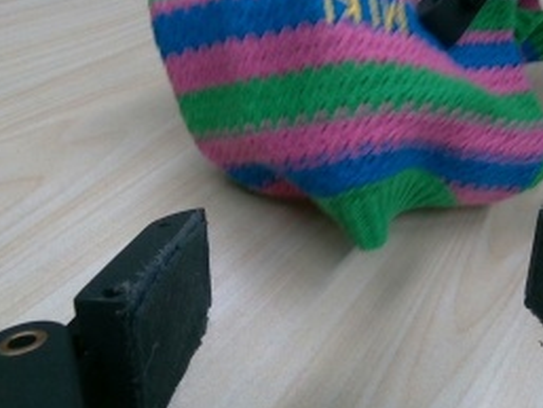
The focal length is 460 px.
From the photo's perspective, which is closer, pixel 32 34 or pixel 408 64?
pixel 408 64

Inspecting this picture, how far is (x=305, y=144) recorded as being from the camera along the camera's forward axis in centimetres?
15.8

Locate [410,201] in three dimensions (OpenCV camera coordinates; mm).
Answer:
(55, -1, 176)

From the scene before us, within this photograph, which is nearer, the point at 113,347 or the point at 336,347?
the point at 113,347

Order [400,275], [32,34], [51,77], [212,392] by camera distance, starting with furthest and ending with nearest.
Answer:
[32,34]
[51,77]
[400,275]
[212,392]

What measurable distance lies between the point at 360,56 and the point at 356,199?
1.88 inches

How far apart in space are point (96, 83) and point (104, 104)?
17 millimetres

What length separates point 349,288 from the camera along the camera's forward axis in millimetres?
175

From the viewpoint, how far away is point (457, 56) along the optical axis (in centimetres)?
17.0

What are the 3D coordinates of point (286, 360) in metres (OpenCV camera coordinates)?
(0.005, 0.053, 0.155)

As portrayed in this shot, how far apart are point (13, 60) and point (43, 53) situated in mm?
14

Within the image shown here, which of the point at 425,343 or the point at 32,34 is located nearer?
the point at 425,343

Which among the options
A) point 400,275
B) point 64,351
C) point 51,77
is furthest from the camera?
point 51,77

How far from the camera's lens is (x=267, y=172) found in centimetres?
17.9

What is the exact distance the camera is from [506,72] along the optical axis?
0.176 metres

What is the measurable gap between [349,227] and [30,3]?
0.790 ft

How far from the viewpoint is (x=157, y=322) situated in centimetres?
7.8

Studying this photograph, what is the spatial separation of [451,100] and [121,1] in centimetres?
22.8

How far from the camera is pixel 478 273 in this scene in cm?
18.4

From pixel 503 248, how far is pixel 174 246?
0.163 metres

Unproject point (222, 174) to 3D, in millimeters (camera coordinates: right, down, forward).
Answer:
(-21, -13, 209)

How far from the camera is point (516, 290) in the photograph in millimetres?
179

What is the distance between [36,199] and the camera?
19.1 centimetres
